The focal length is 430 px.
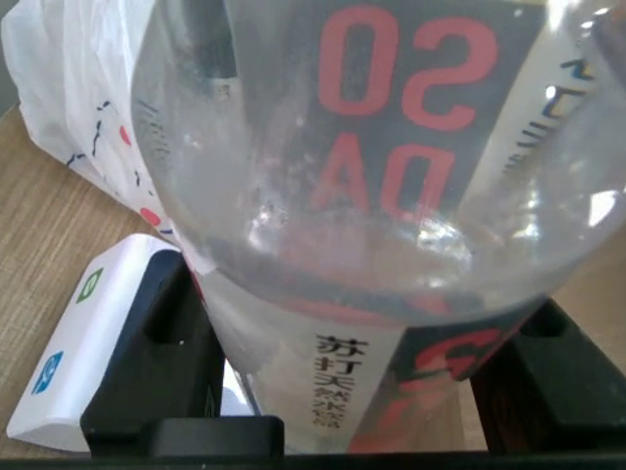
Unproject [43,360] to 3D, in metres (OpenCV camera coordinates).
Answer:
(-0.127, 0.059, 0.198)

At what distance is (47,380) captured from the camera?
0.181 meters

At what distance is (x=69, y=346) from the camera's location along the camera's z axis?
186 mm

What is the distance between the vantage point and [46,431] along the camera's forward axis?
169mm

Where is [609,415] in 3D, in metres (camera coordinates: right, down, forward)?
(0.044, 0.027, 0.065)

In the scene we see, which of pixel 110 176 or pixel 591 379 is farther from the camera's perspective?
pixel 110 176

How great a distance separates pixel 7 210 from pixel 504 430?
0.251m

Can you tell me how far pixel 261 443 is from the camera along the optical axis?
0.062 meters

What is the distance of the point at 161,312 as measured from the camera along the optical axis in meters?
0.086

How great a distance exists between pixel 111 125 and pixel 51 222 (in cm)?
6.7

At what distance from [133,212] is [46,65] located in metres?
0.097

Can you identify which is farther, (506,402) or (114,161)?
(114,161)

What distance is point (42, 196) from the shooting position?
0.240 metres

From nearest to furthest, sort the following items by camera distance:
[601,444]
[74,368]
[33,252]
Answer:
[601,444]
[74,368]
[33,252]

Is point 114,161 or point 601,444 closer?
point 601,444

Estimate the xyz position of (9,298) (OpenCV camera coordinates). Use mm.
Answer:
(-151, 32, 208)

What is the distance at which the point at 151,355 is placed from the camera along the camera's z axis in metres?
0.077

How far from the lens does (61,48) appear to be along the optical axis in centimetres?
24.3

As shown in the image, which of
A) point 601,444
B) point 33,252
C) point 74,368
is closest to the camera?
point 601,444

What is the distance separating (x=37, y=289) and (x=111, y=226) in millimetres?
57

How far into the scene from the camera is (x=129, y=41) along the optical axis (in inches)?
7.93

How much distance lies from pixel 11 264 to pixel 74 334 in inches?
2.45
